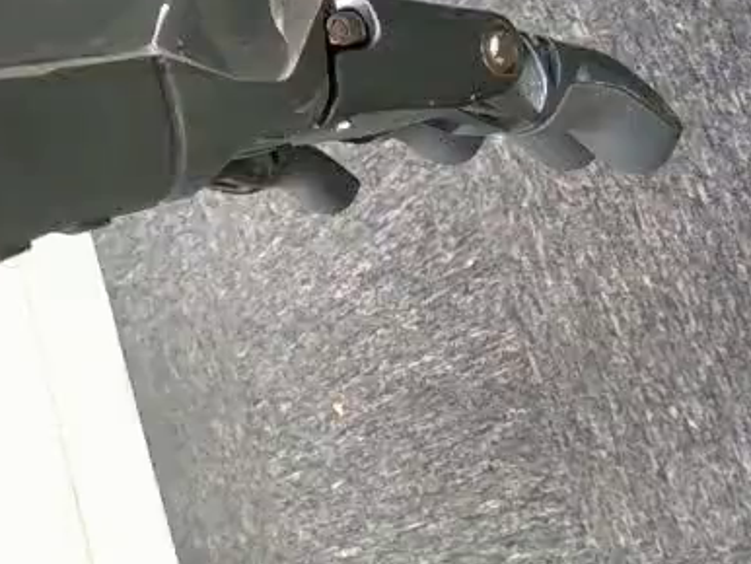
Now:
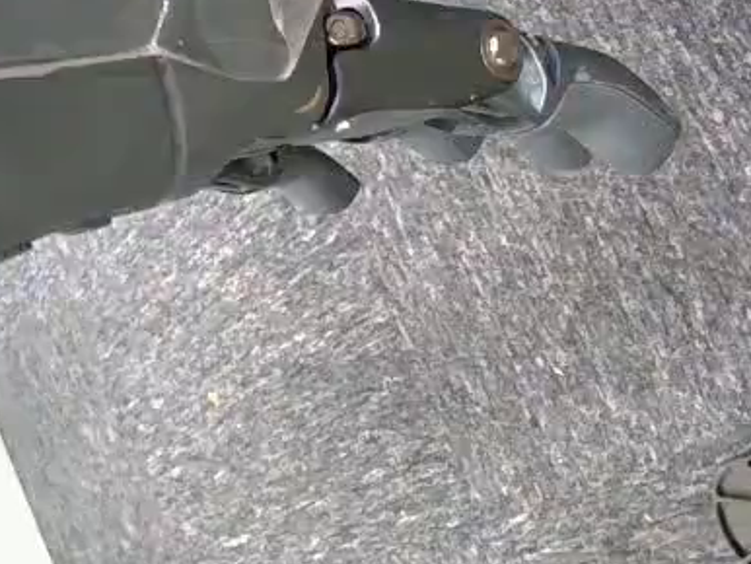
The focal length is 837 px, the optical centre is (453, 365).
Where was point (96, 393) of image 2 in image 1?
[229, 391]
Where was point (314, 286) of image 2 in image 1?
[447, 308]
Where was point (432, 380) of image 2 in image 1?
[558, 417]
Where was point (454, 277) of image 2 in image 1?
[591, 313]
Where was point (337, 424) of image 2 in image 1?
[457, 450]
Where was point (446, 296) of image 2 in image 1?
[581, 332]
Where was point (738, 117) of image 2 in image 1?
out of view
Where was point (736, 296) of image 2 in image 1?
out of view
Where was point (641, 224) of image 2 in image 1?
out of view
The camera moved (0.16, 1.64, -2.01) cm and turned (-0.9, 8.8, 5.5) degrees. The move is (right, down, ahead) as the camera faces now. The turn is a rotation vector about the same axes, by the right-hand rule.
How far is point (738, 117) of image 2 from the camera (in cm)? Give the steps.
Match in image 1: out of view, so can't triangulate
Estimated depth ≈ 53.6 cm
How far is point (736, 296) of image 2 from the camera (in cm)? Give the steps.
Match in image 1: out of view, so can't triangulate
Estimated depth ≈ 55.9 cm
